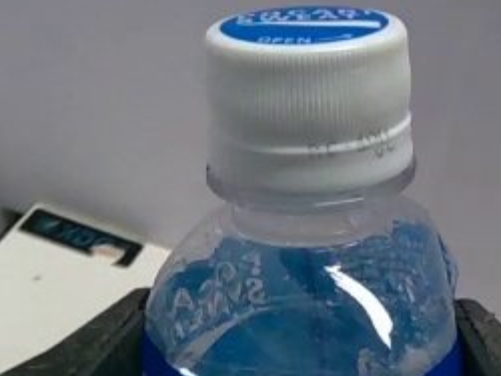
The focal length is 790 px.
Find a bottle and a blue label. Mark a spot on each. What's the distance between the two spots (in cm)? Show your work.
Bottle: at (303, 365), depth ≈ 10.8 cm
Blue label: at (295, 25), depth ≈ 11.5 cm
Gap in the image plane ≈ 4.8 cm
Depth gap = 11.5 − 10.8 = 0.7 cm
Total distance = √(gap in the image plane² + depth gap²) = √(4.8² + 0.7²) = 4.9 cm
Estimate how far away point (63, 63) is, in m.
0.609
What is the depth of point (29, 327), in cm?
62.4
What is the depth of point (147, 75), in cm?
59.3
